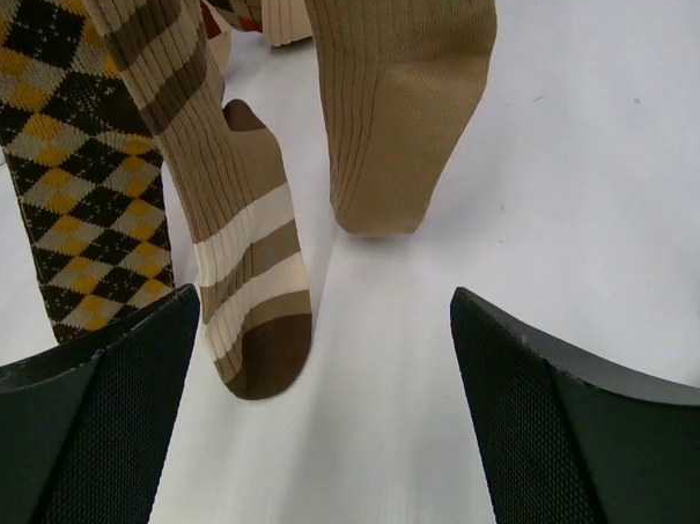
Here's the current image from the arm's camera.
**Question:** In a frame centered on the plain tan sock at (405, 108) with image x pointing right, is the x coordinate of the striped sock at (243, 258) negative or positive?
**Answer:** negative

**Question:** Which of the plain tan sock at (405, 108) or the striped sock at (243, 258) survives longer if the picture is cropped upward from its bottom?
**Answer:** the plain tan sock

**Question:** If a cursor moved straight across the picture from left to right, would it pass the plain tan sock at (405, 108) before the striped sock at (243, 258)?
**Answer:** no

